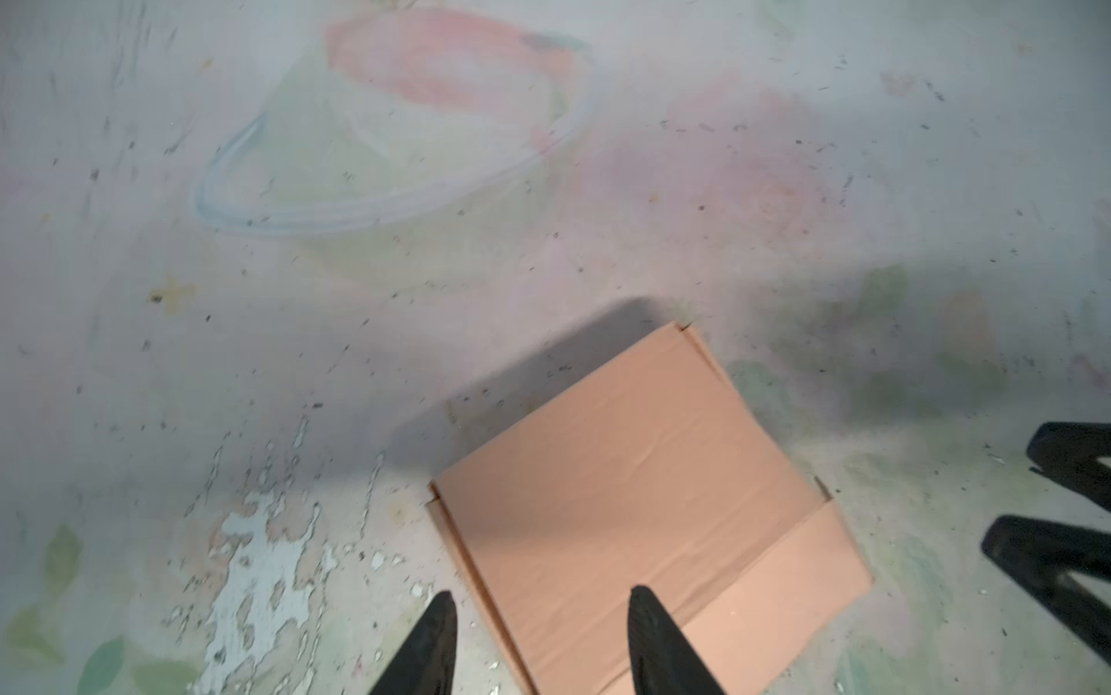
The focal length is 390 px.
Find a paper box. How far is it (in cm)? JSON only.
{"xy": [638, 483], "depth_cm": 18.1}
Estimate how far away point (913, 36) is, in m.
0.31
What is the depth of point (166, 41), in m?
0.25
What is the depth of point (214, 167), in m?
0.24
